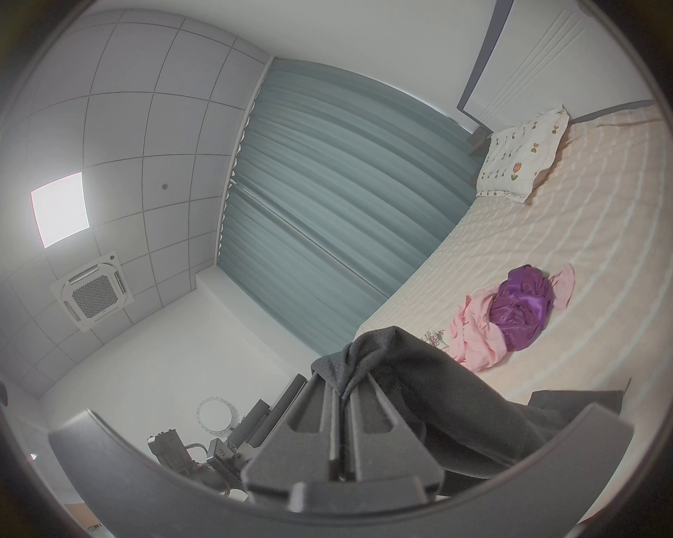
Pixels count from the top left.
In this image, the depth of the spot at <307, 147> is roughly 1.635 meters.
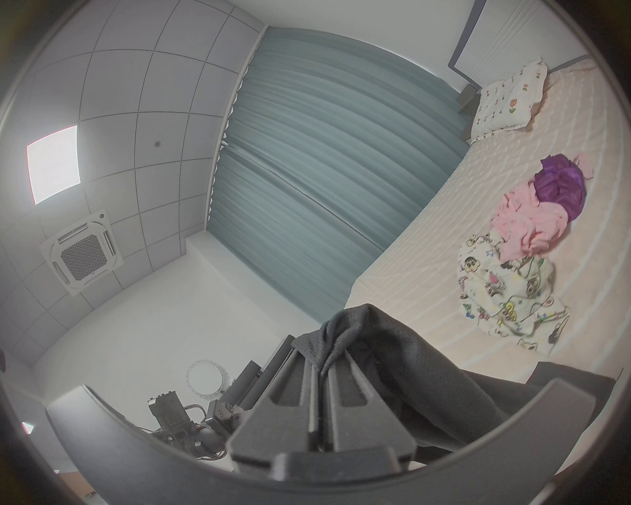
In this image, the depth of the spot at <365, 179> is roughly 1.545 meters.
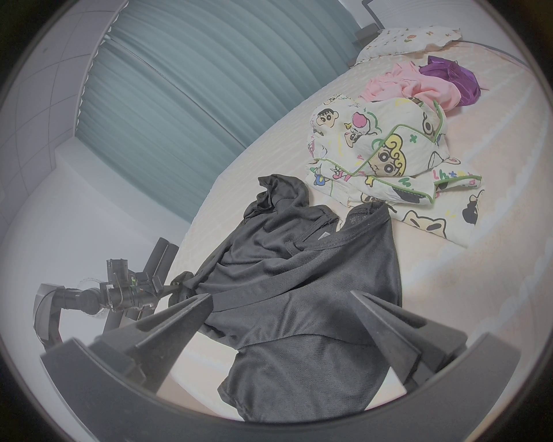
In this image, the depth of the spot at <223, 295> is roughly 0.246 meters.
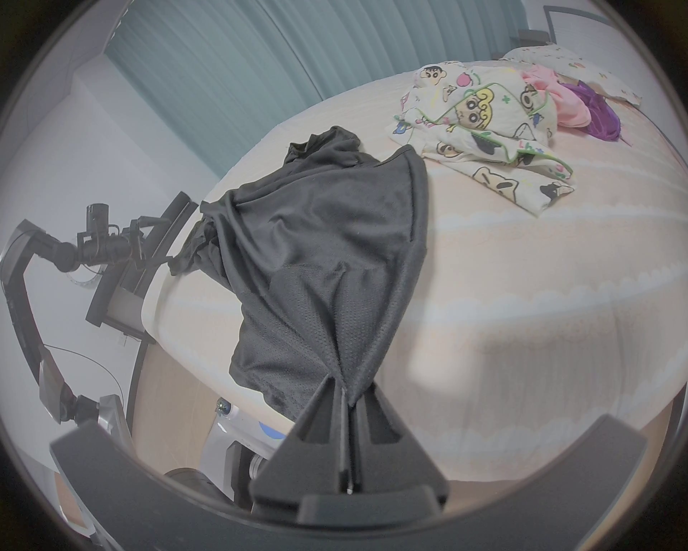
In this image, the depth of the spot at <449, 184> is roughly 0.157 meters.
